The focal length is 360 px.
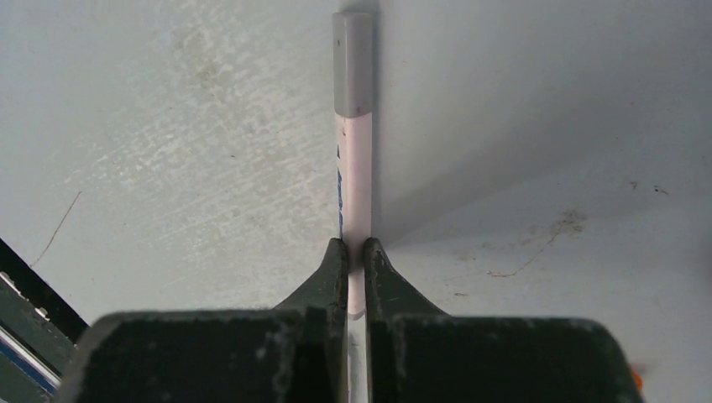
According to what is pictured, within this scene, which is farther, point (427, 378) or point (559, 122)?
point (559, 122)

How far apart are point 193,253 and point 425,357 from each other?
0.166 m

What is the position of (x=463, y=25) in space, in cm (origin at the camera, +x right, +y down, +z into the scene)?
(3.1, -5.3, 10.8)

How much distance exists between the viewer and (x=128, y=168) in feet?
0.512

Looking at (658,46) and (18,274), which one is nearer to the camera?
(658,46)

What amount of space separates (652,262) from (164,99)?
7.67 inches

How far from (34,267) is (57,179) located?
2.88 inches

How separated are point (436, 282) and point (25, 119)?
0.190m

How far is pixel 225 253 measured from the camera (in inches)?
6.69

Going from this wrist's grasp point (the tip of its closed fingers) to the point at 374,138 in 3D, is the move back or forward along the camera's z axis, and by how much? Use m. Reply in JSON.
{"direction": "back", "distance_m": 0.020}

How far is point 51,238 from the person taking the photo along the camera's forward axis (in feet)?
0.615

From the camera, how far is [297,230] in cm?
15.6

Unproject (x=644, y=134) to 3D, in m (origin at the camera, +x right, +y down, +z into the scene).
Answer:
(0.091, -0.021, 0.114)

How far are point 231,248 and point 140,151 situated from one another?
5.7 centimetres

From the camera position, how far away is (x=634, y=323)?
0.149 metres

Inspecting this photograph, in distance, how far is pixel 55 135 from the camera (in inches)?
6.10

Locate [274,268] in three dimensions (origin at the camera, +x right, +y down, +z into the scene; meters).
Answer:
(-0.039, 0.031, 0.169)

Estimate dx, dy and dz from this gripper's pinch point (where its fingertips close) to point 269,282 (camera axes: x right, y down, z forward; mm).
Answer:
(-42, 21, 25)

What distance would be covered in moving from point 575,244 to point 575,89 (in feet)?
0.193

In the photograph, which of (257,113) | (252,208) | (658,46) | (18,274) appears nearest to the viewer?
(658,46)

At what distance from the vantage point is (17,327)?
23.1 cm

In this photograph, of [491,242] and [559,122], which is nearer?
[559,122]

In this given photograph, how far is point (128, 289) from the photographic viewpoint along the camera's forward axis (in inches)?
7.74

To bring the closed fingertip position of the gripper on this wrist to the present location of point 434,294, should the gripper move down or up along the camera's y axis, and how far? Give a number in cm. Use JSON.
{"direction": "down", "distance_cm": 2.3}

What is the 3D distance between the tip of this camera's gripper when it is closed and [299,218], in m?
0.027

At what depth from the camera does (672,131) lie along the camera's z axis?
0.112 m

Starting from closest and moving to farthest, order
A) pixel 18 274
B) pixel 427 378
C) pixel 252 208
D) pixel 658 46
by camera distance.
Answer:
1. pixel 427 378
2. pixel 658 46
3. pixel 252 208
4. pixel 18 274
